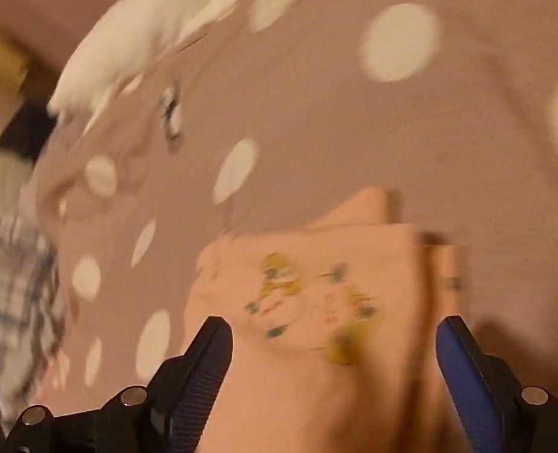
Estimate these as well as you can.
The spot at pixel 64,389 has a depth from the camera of 509 millimetres.
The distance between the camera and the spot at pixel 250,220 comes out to 302 millimetres.
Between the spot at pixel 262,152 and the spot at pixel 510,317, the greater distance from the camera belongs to the spot at pixel 262,152.
